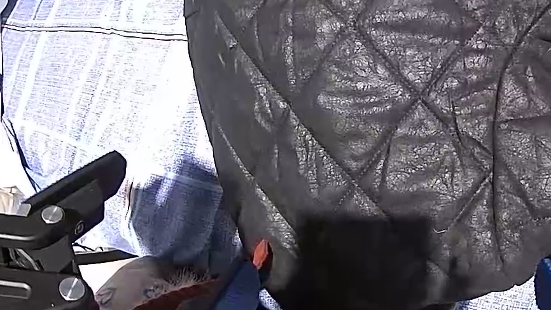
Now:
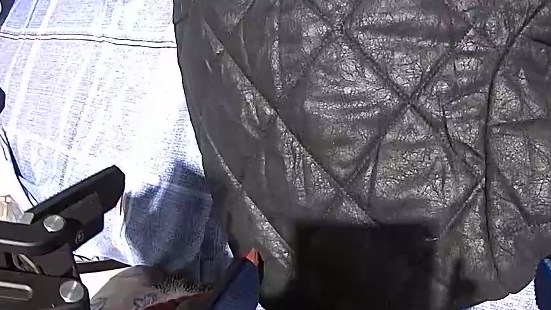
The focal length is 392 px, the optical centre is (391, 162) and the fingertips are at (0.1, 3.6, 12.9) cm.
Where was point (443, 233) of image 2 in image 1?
[451, 226]
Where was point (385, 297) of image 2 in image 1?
[393, 288]
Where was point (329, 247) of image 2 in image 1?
[336, 240]
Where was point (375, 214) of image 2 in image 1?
[385, 206]
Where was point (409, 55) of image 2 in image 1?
[420, 52]
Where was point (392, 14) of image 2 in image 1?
[405, 12]
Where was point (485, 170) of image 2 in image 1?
[493, 165]
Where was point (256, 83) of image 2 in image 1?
[269, 77]
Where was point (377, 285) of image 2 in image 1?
[385, 276]
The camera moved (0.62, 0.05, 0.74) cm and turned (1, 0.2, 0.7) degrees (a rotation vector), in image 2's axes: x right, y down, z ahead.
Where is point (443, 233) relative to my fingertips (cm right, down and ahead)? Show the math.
Match in image 1: (451, 226)
Lens distortion: small
Without the rotation = (451, 226) rotated by (-1, -0.2, -0.7) degrees = (451, 232)
Shift in x = 451 - 443 = 8 px, too small to triangulate
Depth by eye ≈ 26.0 cm
Right of the camera = (x - centre x) * depth / focal length = (443 - 391) * 26.0 / 392 = 3.4 cm
Down from the camera = (y - centre y) * depth / focal length = (233 - 162) * 26.0 / 392 = 4.7 cm
Offset = (right, down, depth) - fingertips = (3.4, 4.7, 26.0) - (0.1, 3.6, 12.9) = (3.3, 1.1, 13.1) cm
Would closing now pinch that exact spot? no
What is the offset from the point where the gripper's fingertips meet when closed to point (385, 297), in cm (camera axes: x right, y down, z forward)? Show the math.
Match in image 1: (393, 288)
Lens distortion: small
Without the rotation = (393, 288) rotated by (-1, -0.2, -0.7) degrees = (393, 296)
Shift in x = 393 - 385 = 8 px, too small to triangulate
Depth by eye ≈ 26.7 cm
Right of the camera ≈ -0.4 cm
Down from the camera ≈ 9.6 cm
Offset = (right, down, depth) - fingertips = (-0.4, 9.6, 26.7) - (0.1, 3.6, 12.9) = (-0.5, 6.0, 13.8) cm
Would closing now pinch that exact spot? no
